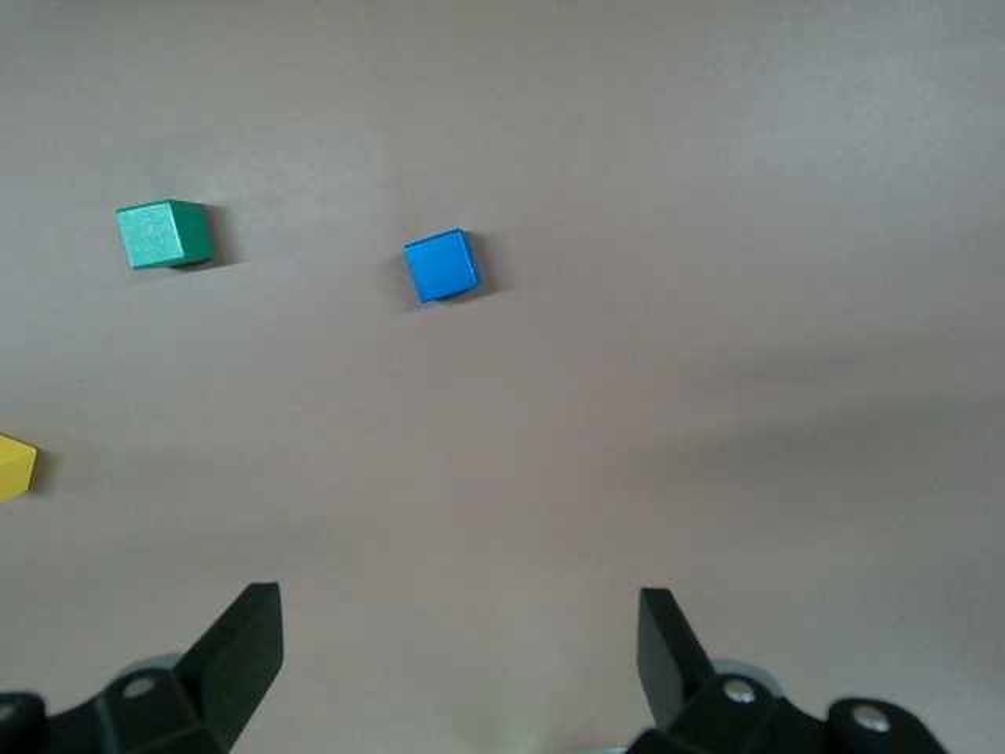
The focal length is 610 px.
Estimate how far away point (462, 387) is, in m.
0.568
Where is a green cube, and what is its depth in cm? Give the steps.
Pixel: (165, 234)
Edges: (159, 201), (171, 266)
Apparent size = sqrt((171 - 159)^2 + (266 - 201)^2) = 66 px
True size ≈ 5.3 cm
Distance = focal length * true size / apparent size = 610 * 5.3 / 66 = 49.0 cm
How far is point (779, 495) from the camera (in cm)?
57.7
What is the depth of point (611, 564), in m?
0.598
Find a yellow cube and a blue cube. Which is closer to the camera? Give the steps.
Yellow cube: at (16, 454), depth ≈ 56.6 cm
Blue cube: at (442, 263), depth ≈ 49.5 cm
Depths: 49.5 < 56.6
Answer: blue cube
